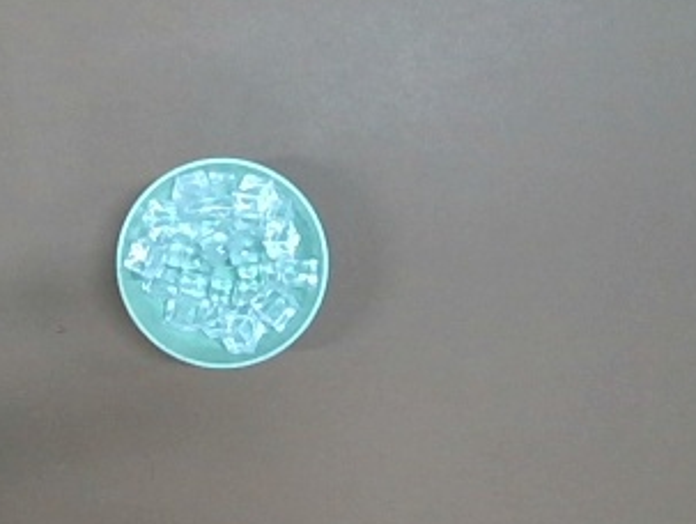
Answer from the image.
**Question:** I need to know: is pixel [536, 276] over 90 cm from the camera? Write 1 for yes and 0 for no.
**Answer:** 0

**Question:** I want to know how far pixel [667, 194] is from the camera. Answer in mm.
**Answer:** It's about 636 mm away.

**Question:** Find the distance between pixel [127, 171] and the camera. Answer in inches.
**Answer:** Looks like 23.4 in.

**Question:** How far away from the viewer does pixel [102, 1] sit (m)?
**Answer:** About 0.579 m.

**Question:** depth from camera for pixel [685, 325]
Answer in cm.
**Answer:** Roughly 64.9 cm.

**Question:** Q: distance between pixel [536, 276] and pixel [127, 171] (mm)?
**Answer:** Just about 291 mm.

